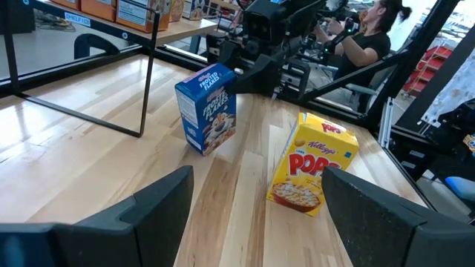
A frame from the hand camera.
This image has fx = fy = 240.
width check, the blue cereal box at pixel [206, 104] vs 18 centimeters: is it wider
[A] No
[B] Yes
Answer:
[A]
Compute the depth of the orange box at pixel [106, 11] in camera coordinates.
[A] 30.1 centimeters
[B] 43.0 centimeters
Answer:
[A]
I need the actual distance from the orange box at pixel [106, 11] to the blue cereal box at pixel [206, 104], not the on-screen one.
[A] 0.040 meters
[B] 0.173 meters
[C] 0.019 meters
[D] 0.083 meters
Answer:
[B]
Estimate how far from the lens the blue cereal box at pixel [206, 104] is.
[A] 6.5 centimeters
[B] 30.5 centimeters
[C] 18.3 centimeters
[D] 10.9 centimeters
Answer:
[B]
